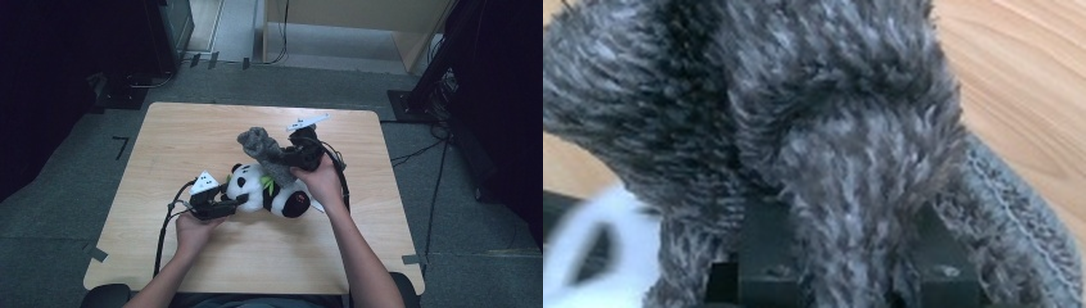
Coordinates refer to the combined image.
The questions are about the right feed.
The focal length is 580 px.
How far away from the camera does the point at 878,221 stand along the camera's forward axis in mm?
80

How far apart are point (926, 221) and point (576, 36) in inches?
2.36

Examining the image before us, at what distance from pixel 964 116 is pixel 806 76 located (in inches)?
9.05

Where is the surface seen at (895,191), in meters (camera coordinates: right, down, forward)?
(0.011, 0.005, 0.082)

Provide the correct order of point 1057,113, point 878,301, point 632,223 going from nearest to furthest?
point 878,301 → point 632,223 → point 1057,113

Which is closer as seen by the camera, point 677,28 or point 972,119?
point 677,28

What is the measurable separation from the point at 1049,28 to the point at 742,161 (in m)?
0.275

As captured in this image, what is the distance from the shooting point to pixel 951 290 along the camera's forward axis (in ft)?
0.243

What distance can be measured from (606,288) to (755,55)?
11.9 cm

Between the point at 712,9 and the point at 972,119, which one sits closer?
the point at 712,9

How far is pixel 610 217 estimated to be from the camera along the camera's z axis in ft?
0.624

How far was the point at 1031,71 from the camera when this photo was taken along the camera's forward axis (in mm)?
309

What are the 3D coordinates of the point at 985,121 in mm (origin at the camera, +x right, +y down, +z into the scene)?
(85, -15, 296)

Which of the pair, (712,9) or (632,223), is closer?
(712,9)

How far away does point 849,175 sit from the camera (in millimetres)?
82

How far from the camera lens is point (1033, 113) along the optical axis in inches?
11.55

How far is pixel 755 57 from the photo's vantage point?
0.275 ft

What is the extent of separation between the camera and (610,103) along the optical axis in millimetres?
88

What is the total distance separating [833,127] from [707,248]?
35 millimetres

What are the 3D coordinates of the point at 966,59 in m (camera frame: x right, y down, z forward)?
(0.081, -0.050, 0.321)

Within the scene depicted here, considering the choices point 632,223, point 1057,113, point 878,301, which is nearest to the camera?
point 878,301

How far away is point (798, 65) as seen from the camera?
0.083 m
